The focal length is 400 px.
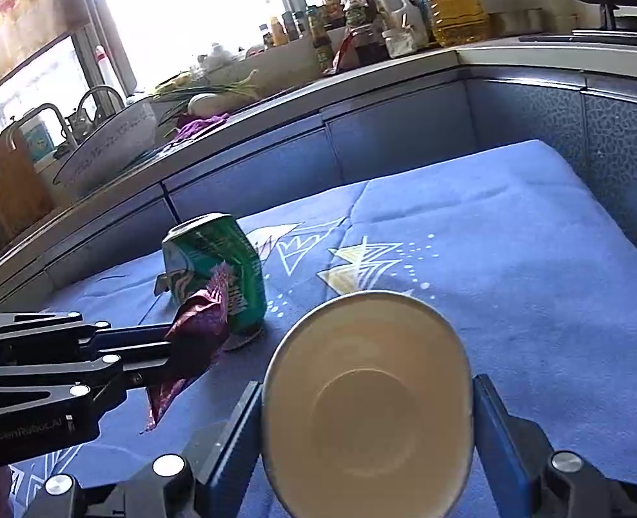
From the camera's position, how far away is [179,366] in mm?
163

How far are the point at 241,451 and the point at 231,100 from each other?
1.220 m

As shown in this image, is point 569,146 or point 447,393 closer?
point 447,393

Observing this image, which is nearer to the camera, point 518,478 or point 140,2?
point 518,478

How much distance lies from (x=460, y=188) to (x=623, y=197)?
15.63 inches

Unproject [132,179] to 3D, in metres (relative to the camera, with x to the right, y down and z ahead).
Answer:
(-0.409, -0.178, 0.789)

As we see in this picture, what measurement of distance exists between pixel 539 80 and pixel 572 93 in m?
0.090

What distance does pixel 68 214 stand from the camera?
0.788m

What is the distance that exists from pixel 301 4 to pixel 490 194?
4.118 feet

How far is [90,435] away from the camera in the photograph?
0.111m

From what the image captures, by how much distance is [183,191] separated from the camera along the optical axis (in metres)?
0.835

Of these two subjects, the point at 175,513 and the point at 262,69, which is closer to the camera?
the point at 175,513

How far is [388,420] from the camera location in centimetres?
10.1

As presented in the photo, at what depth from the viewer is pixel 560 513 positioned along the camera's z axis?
0.053m

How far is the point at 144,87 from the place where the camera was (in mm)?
1286

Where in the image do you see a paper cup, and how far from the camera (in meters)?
(367, 424), 0.101 meters

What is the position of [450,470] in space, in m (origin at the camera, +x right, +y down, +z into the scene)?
(0.035, 0.057, 0.092)

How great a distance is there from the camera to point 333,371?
108 mm
